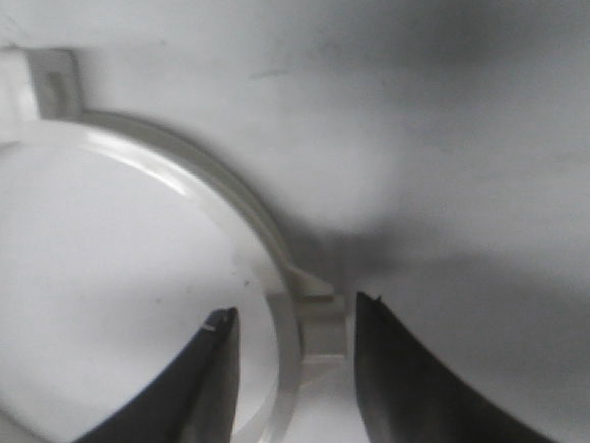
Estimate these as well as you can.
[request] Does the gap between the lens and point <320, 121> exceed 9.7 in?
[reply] nope
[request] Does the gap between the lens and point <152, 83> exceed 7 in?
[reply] nope
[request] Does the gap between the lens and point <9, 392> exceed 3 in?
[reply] yep
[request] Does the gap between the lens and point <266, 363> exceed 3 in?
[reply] yep
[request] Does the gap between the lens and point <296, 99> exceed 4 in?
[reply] yep
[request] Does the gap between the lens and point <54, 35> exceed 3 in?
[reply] yep
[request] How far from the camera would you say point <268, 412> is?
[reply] around 5.9 in
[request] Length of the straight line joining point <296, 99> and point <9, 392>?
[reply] around 5.0 in
